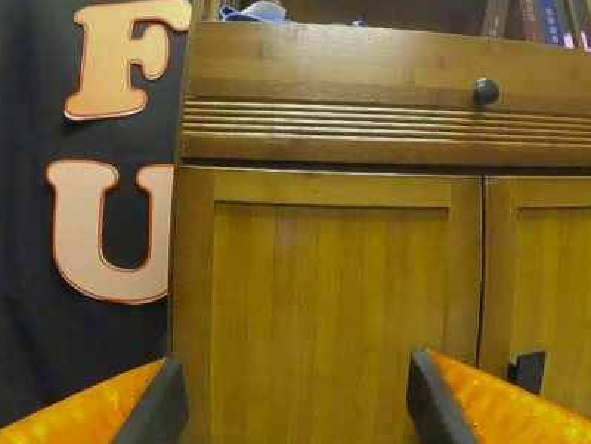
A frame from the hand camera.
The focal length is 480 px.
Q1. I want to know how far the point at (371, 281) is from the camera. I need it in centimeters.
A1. 40.9 cm.

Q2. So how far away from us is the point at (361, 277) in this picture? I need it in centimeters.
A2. 40.8 cm.

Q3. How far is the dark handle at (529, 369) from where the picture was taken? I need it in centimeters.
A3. 39.7 cm.

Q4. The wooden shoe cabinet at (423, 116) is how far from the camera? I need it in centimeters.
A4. 41.0 cm.

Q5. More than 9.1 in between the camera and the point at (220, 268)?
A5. Yes.

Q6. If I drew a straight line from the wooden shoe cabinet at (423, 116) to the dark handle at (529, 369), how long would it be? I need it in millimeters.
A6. 295 mm.

